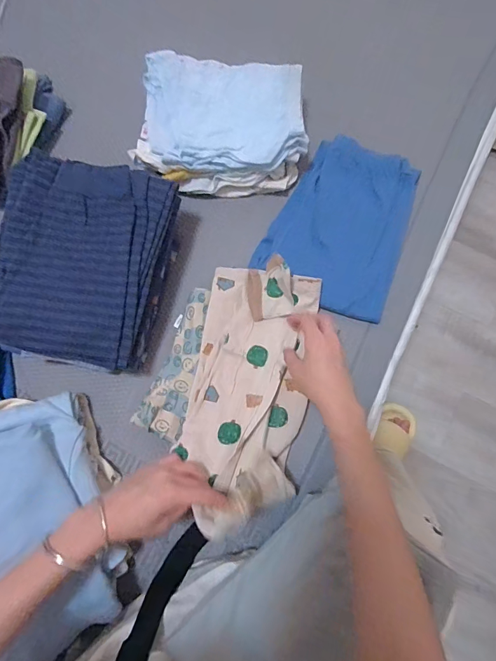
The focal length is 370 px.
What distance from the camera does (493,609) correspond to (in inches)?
34.83

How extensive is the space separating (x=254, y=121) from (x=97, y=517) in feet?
1.86

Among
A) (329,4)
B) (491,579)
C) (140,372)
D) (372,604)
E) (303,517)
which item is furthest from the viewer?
(491,579)

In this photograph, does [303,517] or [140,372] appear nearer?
[303,517]

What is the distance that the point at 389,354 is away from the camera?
0.54m

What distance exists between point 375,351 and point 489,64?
56.4cm

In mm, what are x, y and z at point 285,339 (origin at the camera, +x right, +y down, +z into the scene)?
(52, 13, 516)

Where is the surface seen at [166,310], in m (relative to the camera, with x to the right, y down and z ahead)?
(-0.121, -0.030, 0.555)

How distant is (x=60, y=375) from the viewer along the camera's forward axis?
0.53m

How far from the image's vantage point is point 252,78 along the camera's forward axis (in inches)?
22.76

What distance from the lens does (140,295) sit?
0.47 metres

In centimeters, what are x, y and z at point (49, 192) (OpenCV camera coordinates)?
(-25.5, -17.7, 48.2)

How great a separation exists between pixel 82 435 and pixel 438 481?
2.904ft

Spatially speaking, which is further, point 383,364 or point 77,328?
point 383,364

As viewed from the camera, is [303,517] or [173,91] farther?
[173,91]

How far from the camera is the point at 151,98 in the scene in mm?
578

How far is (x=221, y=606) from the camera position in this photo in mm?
359

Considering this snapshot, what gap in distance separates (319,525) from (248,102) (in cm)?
59.3

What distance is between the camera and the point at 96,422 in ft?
1.72

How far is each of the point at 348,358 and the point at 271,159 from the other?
304mm

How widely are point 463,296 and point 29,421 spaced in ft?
3.49

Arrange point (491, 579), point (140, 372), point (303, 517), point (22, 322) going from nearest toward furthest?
point (303, 517) → point (22, 322) → point (140, 372) → point (491, 579)

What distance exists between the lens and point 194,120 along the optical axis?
572mm
